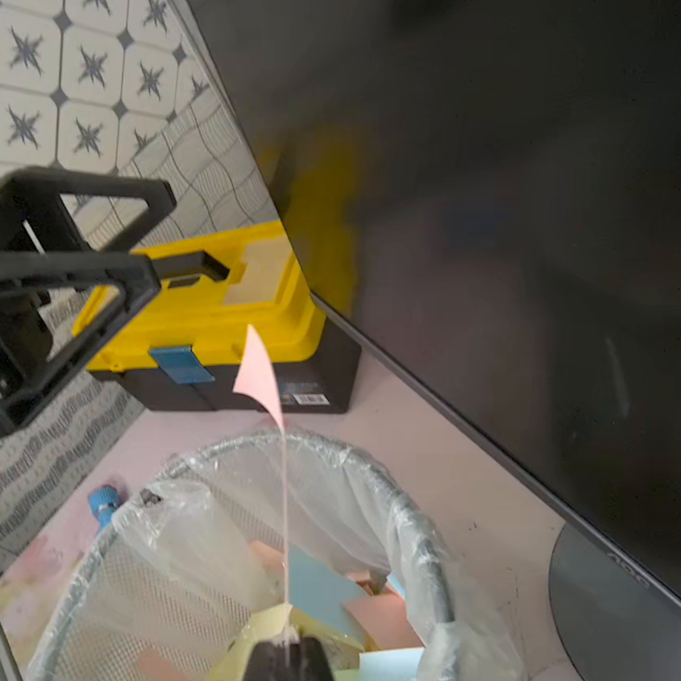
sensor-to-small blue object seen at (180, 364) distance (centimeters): 64.5
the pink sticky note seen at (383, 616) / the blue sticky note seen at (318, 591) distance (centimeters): 4.9
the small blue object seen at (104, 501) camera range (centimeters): 71.2
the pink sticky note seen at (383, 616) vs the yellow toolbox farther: yellow toolbox
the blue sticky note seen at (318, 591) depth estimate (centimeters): 38.3
